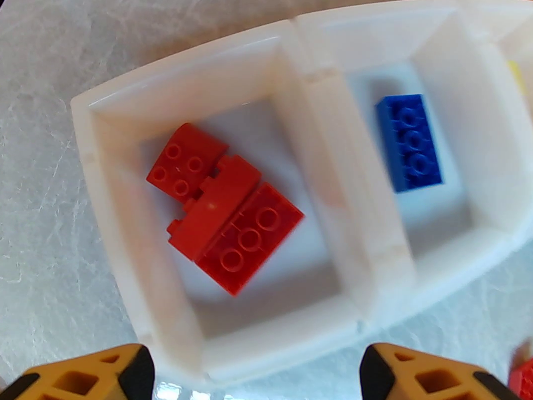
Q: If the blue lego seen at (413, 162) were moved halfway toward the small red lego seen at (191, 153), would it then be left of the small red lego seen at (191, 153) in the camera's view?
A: no
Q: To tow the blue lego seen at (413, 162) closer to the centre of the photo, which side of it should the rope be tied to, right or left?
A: left
